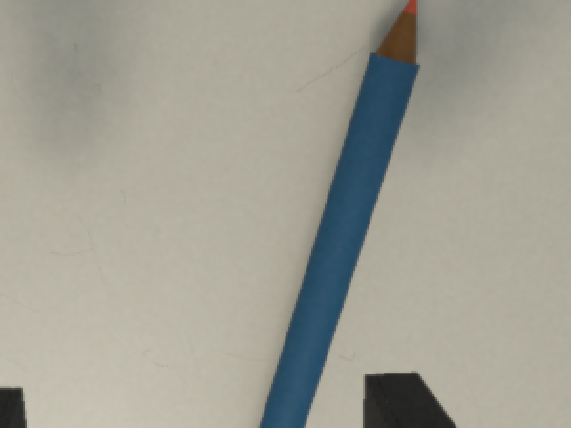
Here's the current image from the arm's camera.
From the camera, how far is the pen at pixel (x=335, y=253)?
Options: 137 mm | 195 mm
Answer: 195 mm
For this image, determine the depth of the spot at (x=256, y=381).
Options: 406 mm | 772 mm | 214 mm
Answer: 214 mm
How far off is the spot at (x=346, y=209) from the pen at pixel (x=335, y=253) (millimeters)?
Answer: 10 mm
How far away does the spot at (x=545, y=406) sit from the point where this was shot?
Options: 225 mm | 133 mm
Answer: 225 mm
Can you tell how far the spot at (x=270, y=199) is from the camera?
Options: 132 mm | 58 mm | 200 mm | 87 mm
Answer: 200 mm
